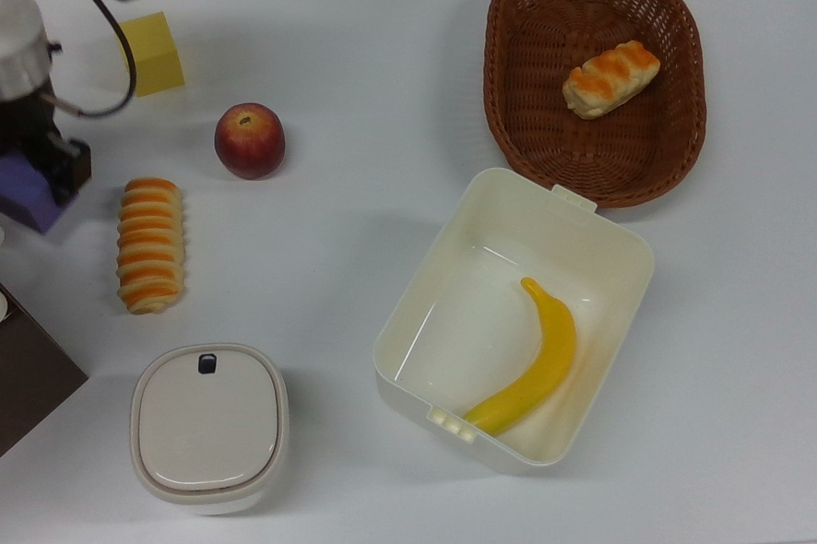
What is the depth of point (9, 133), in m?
0.727
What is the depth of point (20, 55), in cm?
65.8
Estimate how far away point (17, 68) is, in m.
0.665
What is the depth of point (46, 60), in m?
0.694
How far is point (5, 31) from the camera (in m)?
0.635
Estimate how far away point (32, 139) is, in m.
0.758
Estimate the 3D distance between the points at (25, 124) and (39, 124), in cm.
1.4
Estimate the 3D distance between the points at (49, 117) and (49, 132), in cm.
1.6
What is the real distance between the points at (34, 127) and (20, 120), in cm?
1.9
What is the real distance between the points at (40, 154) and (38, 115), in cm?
5.7
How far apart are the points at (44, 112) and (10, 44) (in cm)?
9.7
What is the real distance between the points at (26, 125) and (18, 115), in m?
0.015
